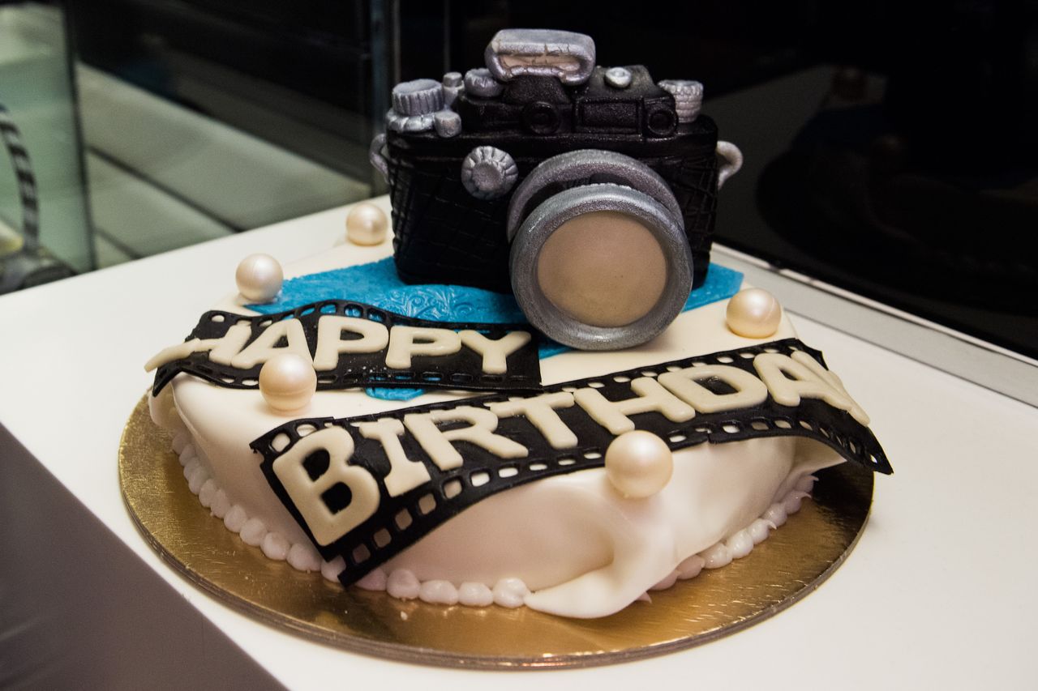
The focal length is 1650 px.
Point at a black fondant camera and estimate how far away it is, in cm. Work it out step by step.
Pixel: (558, 185)
Edges: (386, 125), (710, 240)
Apparent size = √((710 - 386)² + (240 - 125)²) = 344 px
Actual size ≈ 14.5 cm
Distance from the camera = focal length × actual size / apparent size = 1650 × 14.5 / 344 = 69.5 cm
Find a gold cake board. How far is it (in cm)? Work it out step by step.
Pixel: (492, 624)
Edges: (144, 535), (814, 587)
Apparent size = √((814 - 144)² + (587 - 535)²) = 672 px
Actual size ≈ 25.7 cm
Distance from the camera = focal length × actual size / apparent size = 1650 × 25.7 / 672 = 63.1 cm
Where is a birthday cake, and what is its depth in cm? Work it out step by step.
Pixel: (495, 399)
Edges: (152, 415), (791, 327)
Apparent size = √((791 - 152)² + (415 - 327)²) = 645 px
Actual size ≈ 26.2 cm
Distance from the camera = focal length × actual size / apparent size = 1650 × 26.2 / 645 = 67.0 cm
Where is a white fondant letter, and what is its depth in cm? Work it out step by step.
Pixel: (463, 434)
Edges: (404, 424), (525, 447)
Apparent size = √((525 - 404)² + (447 - 424)²) = 123 px
Actual size ≈ 4.7 cm
Distance from the camera = focal length × actual size / apparent size = 1650 × 4.7 / 123 = 63.0 cm
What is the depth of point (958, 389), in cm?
83.5
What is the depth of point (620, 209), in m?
0.671
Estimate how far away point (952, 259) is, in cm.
87.4
